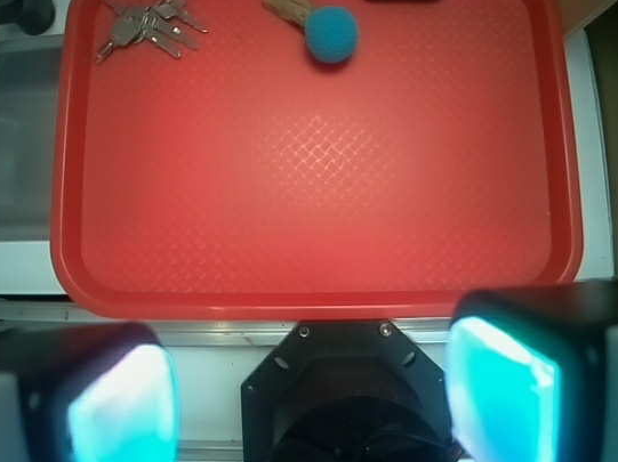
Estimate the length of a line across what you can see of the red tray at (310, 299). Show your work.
Actual size ≈ 40.3 cm
Edges: (56, 132), (572, 132)
Size in the image = 572 − 56 = 516 px
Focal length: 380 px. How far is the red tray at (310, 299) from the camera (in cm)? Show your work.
Depth = focal length × actual size ÷ size in the image = 380 × 40.3 ÷ 516 = 29.7 cm
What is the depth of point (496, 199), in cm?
29.5
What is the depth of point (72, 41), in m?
0.288
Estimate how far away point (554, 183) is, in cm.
29.3
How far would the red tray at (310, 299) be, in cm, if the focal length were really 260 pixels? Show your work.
Depth = focal length × actual size ÷ size in the image = 260 × 40.3 ÷ 516 = 20.3 cm
